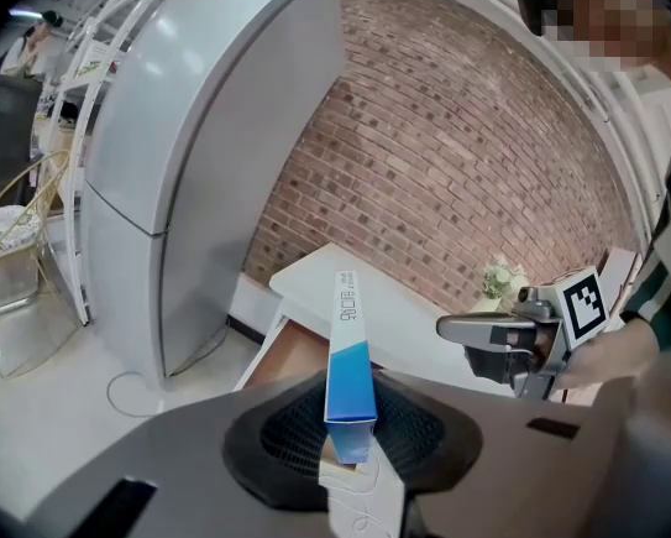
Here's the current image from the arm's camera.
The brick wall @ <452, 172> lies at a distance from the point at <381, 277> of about twenty-four inches.
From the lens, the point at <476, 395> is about two inches away.
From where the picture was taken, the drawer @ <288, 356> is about nineteen inches away.
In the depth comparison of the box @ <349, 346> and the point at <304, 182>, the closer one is the box @ <349, 346>.
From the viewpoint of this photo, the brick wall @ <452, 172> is twenty-nine inches away.
